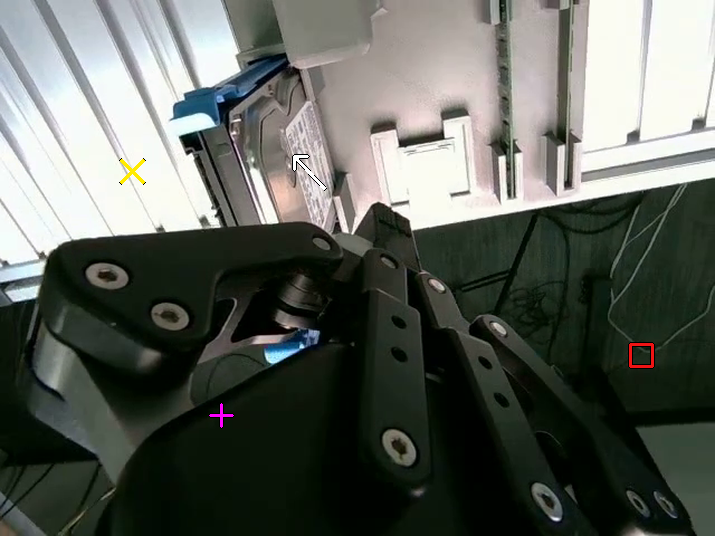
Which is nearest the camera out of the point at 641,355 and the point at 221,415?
The point at 221,415.
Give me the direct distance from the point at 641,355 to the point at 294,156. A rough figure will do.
63 in.
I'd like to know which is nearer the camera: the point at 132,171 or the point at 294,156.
The point at 294,156.
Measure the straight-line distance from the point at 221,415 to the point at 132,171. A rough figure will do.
13 in.
